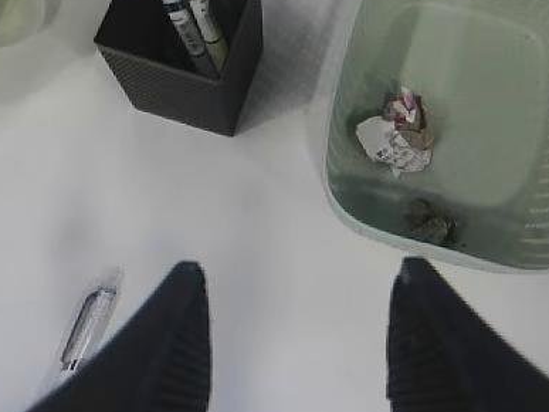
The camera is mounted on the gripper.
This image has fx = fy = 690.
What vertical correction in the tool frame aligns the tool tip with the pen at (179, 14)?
Down: 34 millimeters

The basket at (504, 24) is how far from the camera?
495 millimeters

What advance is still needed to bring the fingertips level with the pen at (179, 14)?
309 millimeters

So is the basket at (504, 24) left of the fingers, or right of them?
Right

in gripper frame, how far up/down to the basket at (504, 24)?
Down: 62 millimeters

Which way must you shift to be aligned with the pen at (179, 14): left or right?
Left

